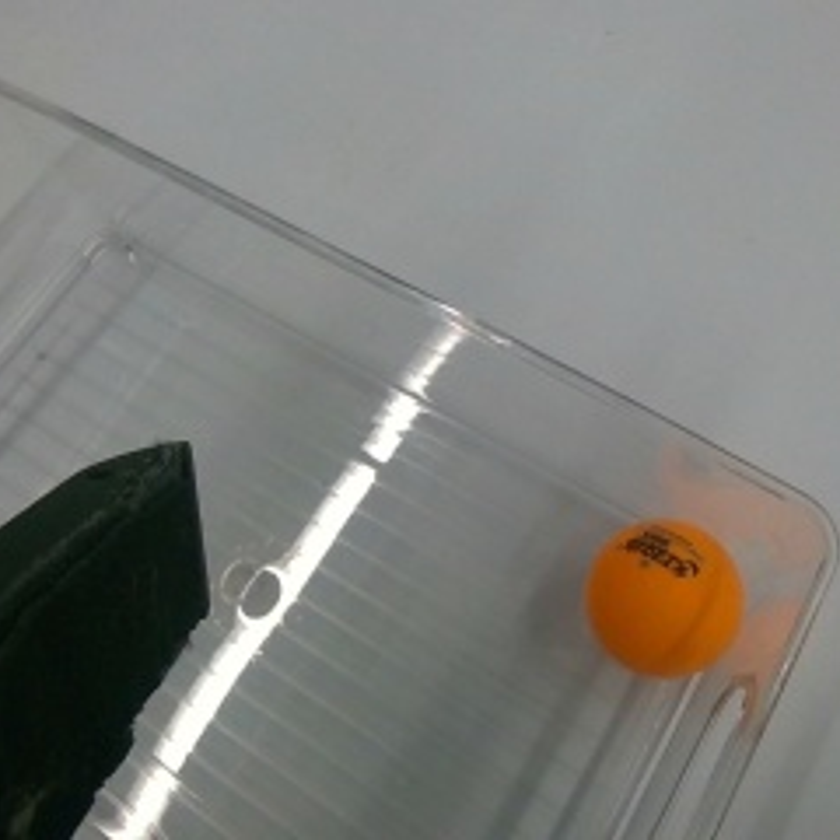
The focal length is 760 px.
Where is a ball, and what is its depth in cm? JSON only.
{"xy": [666, 596], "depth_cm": 18.2}
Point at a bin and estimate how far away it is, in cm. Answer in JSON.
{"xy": [120, 351], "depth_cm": 26.7}
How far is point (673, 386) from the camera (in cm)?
25.0
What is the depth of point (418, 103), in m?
0.30
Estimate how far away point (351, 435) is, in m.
0.25
